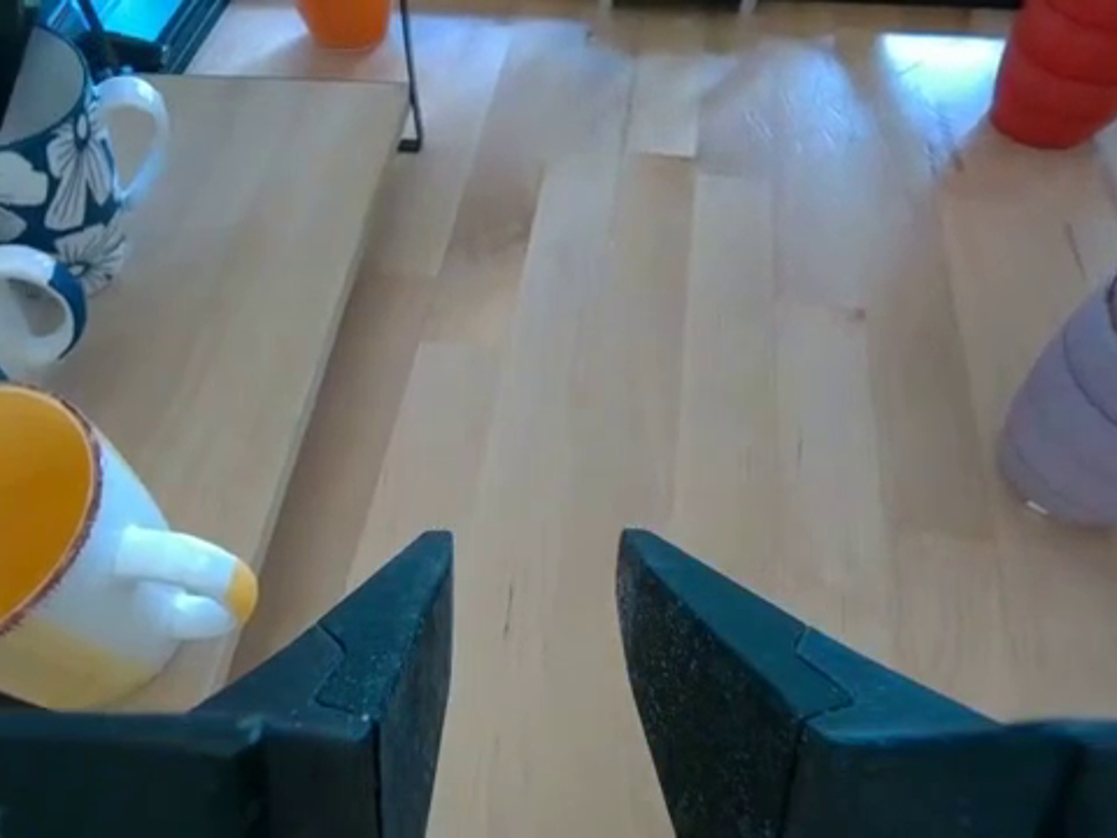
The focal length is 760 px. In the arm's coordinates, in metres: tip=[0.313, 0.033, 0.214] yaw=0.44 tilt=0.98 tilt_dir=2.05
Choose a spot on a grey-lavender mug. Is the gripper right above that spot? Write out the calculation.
Grey-lavender mug: at (1099, 441)
Going straight down, the gripper lands at: (525, 818)
Gap right in the image: about 0.223 m
Gap up in the image: about 0.115 m
Image right, in the arm's axes = (cos(yaw), sin(yaw)) = (cos(0.44), sin(0.44)) = (0.905, 0.426)
Image up, in the arm's axes = (-sin(yaw), cos(yaw)) = (-0.426, 0.905)
Move = gap right * image right + gap up * image up = 0.223 * (0.905, 0.426) + 0.115 * (-0.426, 0.905) = (0.153, 0.199) m
Goal = tip + move = (0.313, 0.033) + (0.153, 0.199) = (0.466, 0.232) m
Distance to move = sqrt(0.153^2 + 0.199^2) = 0.251 m
Lined up (within 0.02 m)? 0.251 >= 0.02, so no
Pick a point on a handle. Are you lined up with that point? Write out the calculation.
Handle: at (180, 559)
Going straight down, the gripper lands at: (525, 818)
Gap right in the image: about -0.100 m
Gap up in the image: about 0.050 m
Image right, in the arm's axes = (cos(yaw), sin(yaw)) = (cos(0.44), sin(0.44)) = (0.905, 0.426)
Image up, in the arm's axes = (-sin(yaw), cos(yaw)) = (-0.426, 0.905)
Move = gap right * image right + gap up * image up = -0.100 * (0.905, 0.426) + 0.050 * (-0.426, 0.905) = (-0.112, 0.003) m
Goal = tip + move = (0.313, 0.033) + (-0.112, 0.003) = (0.201, 0.036) m
Distance to move = sqrt((-0.112)^2 + 0.003^2) = 0.112 m
Lined up (within 0.02 m)? 0.112 >= 0.02, so no
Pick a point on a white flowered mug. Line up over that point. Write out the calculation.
White flowered mug: at (29, 178)
Going straight down, the gripper lands at: (525, 818)
Gap right in the image: about -0.194 m
Gap up in the image: about 0.213 m
Image right, in the arm's axes = (cos(yaw), sin(yaw)) = (cos(0.44), sin(0.44)) = (0.905, 0.426)
Image up, in the arm's axes = (-sin(yaw), cos(yaw)) = (-0.426, 0.905)
Move = gap right * image right + gap up * image up = -0.194 * (0.905, 0.426) + 0.213 * (-0.426, 0.905) = (-0.266, 0.110) m
Goal = tip + move = (0.313, 0.033) + (-0.266, 0.110) = (0.047, 0.143) m
Distance to move = sqrt((-0.266)^2 + 0.110^2) = 0.288 m
Lined up already (within 0.02 m)? 0.288 >= 0.02, so no
